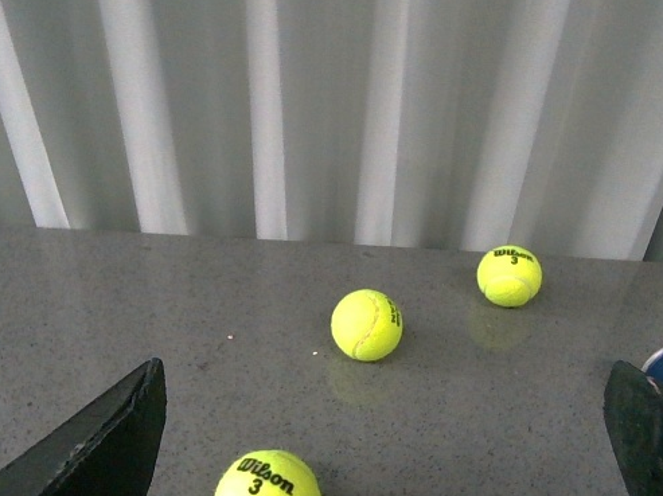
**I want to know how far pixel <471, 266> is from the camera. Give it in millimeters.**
691 millimeters.

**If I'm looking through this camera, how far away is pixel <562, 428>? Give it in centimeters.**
I'd say 44.7 centimeters.

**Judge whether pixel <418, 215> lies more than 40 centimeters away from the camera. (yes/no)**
Yes.

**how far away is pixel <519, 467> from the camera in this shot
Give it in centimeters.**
Close to 40.9 centimeters.

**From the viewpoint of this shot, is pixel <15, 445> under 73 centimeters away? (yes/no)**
Yes.

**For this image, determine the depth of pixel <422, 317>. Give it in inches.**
Maybe 23.0 inches.

